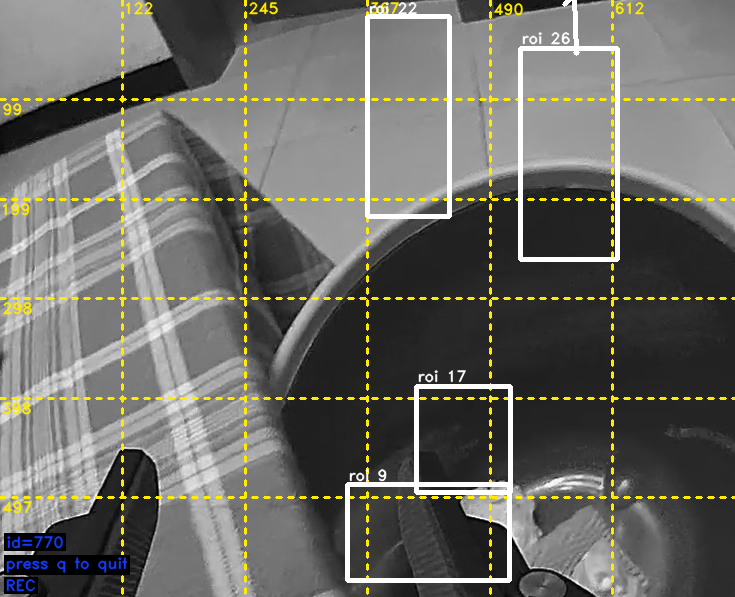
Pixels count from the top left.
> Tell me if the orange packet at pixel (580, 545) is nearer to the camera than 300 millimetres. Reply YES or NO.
NO.
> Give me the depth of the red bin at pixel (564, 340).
358 millimetres.
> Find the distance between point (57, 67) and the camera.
1864 millimetres.
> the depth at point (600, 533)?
383 millimetres.
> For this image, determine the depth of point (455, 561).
86 millimetres.
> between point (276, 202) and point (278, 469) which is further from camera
Point (276, 202).
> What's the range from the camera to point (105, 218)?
355 millimetres.
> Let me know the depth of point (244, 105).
1696 millimetres.
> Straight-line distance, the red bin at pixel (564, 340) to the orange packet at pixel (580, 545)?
141 millimetres.
